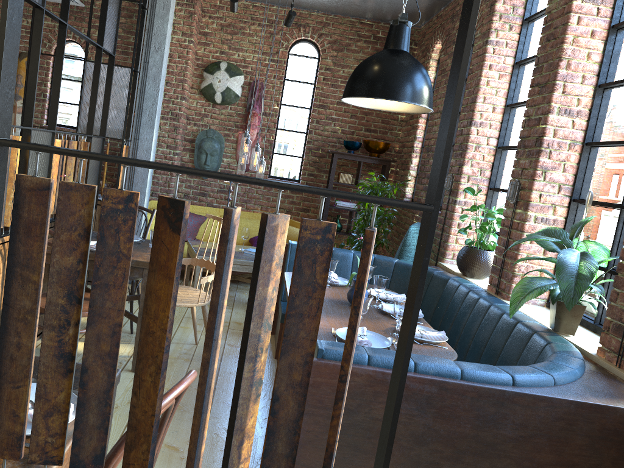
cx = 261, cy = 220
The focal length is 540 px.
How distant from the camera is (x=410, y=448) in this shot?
193 centimetres

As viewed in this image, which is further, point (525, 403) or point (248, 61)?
point (248, 61)

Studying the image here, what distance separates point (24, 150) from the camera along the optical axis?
3.06 metres

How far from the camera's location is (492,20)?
4.32 meters

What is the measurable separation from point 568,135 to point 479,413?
2.06m

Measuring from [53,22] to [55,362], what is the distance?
21.8ft

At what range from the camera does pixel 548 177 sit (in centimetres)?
325

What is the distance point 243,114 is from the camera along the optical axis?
22.0 ft

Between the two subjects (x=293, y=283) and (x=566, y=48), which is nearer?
(x=293, y=283)

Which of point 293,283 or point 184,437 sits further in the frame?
point 184,437

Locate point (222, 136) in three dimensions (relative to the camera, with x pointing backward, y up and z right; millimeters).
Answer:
(-6745, 1055, -484)

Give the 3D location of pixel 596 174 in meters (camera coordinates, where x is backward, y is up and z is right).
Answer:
(-3.12, 0.26, 1.95)

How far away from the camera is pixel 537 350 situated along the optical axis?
258 centimetres

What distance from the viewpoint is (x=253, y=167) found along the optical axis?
16.9 ft

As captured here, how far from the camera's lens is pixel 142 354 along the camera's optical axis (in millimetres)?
929

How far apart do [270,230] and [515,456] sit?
162 centimetres

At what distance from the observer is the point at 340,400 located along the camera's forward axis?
0.90m

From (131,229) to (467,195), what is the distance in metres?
4.08

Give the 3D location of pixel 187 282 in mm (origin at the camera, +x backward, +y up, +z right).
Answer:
(-5592, -649, -759)

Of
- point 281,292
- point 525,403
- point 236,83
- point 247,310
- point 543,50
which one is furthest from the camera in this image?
point 236,83

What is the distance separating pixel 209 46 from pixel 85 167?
10.4 feet

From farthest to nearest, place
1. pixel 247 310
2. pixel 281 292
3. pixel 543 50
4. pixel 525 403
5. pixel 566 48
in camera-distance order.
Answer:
pixel 281 292 > pixel 543 50 > pixel 566 48 > pixel 525 403 > pixel 247 310

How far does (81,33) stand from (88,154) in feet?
10.1
